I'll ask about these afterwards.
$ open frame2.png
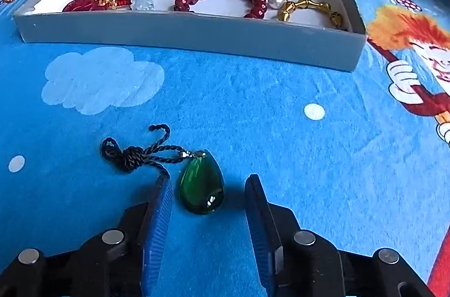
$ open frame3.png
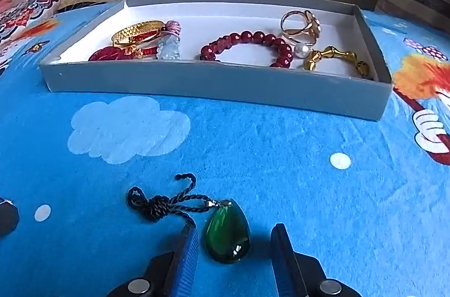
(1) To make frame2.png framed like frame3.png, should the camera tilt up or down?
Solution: Up
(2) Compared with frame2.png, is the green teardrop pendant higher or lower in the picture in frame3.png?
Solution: Lower
